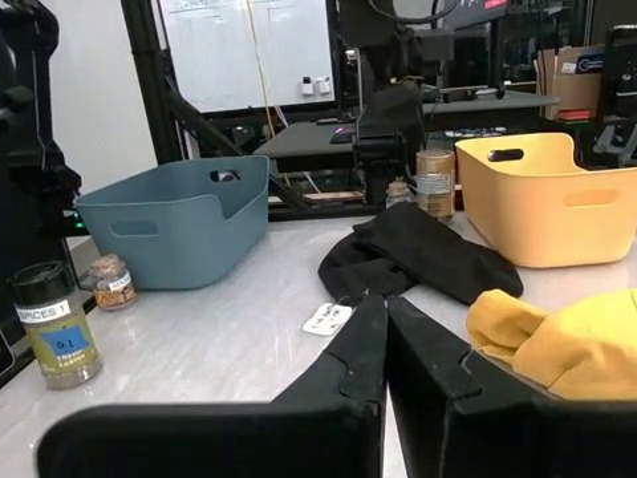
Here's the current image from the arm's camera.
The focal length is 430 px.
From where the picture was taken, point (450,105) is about 112 cm away.
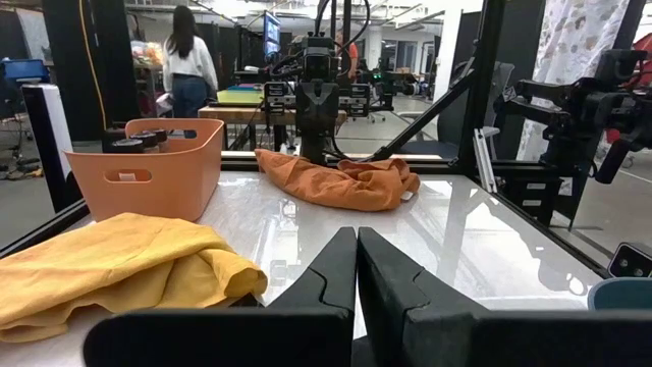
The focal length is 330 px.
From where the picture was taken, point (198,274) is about 35 cm away.
